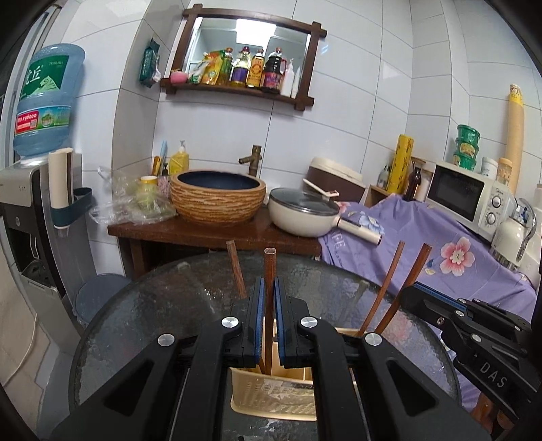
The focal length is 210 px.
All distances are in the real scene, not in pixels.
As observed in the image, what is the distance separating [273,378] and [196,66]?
3.647 ft

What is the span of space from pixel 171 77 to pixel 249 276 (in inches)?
36.78

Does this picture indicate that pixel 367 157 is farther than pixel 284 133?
Yes

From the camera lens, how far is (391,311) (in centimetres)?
13.2

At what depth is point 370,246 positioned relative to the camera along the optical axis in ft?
2.367

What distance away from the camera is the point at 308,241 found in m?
0.764

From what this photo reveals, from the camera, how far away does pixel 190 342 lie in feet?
0.236

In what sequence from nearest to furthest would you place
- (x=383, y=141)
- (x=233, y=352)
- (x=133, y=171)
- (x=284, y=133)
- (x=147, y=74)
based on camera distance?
(x=233, y=352)
(x=147, y=74)
(x=133, y=171)
(x=284, y=133)
(x=383, y=141)

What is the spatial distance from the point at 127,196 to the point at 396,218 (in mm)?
1180

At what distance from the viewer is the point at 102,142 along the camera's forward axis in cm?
50.7

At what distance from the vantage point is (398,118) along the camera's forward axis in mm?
1033

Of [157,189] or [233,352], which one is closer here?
[233,352]

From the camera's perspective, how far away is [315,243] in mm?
763

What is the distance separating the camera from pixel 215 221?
27.61 inches

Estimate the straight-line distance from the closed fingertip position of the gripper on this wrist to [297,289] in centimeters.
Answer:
39.5

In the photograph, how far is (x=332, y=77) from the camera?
2.918 ft

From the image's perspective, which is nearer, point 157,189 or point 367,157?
point 157,189

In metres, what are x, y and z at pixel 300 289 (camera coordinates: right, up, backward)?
(0.075, -0.154, -0.506)

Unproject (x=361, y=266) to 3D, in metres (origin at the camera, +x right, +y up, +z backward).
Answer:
(0.345, -0.143, -0.725)

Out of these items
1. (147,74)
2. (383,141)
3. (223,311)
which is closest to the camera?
(223,311)

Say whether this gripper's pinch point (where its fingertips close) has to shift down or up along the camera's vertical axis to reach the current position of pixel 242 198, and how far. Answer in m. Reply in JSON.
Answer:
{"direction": "up", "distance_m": 0.134}

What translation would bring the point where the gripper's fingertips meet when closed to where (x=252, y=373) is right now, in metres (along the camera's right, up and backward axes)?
(-0.015, -0.086, -0.012)

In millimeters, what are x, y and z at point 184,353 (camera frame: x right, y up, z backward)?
(-34, -49, -65)

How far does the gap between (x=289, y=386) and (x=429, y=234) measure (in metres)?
0.907

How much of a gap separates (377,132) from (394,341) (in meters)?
1.163

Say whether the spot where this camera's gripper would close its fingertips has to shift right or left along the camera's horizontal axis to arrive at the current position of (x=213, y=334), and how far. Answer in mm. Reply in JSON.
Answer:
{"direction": "left", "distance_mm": 22}

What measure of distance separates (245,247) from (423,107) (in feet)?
4.416
